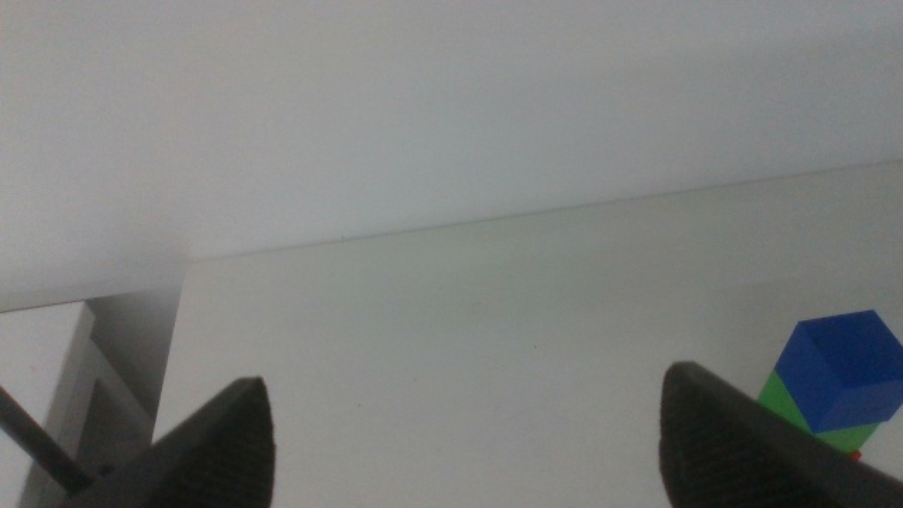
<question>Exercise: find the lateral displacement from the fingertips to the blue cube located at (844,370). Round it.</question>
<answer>right: 23 cm</answer>
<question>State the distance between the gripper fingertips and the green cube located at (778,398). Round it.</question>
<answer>around 39 cm</answer>
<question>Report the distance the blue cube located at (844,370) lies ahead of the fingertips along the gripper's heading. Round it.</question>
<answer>around 23 cm</answer>
